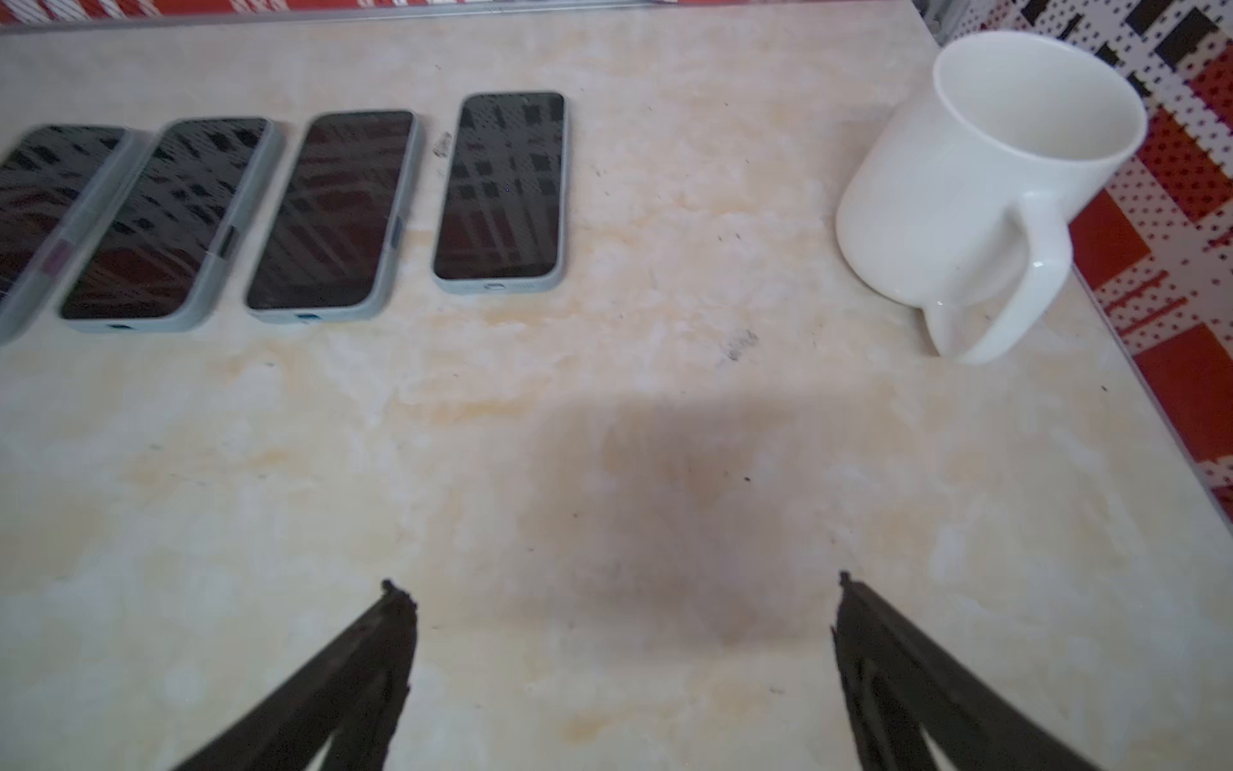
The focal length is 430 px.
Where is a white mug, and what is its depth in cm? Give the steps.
Position in the image: (981, 180)
Endpoints: (890, 121), (1070, 240)
Size in the image = sqrt((1070 - 890)**2 + (240 - 121)**2) = 216 px
Physical size ~ 8.6 cm
Distance = focal length * physical size / size in the image = 430 * 8.6 / 216 = 17.1 cm
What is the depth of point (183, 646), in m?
0.172
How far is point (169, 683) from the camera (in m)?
0.167
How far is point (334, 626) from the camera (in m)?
0.174
